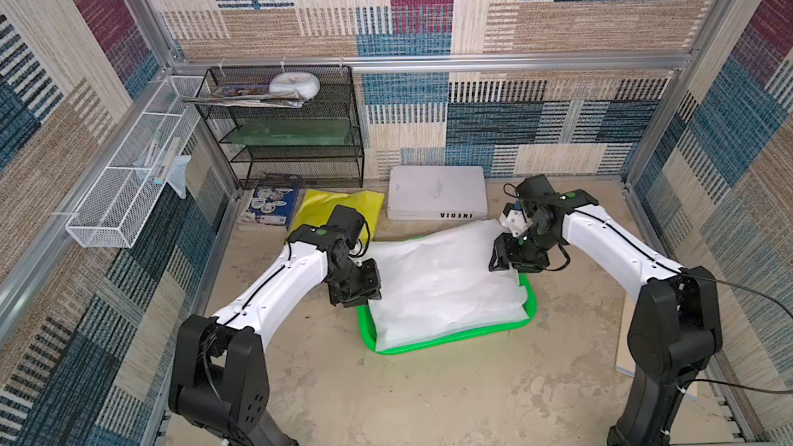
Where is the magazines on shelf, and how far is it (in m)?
(248, 93), 0.944 m
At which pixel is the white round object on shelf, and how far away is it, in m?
(306, 85), 0.901 m
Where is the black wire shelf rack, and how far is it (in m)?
(291, 126), 1.087 m
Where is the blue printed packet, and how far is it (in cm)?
(272, 206), 113.9 cm
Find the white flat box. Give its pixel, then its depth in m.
(418, 192), 1.154 m
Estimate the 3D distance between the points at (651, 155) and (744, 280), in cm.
44.2
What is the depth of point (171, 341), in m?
0.944
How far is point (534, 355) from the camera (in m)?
0.900
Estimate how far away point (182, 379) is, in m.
0.461
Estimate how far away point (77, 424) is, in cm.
69.1
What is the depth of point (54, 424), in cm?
64.6
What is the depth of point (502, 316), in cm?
84.8
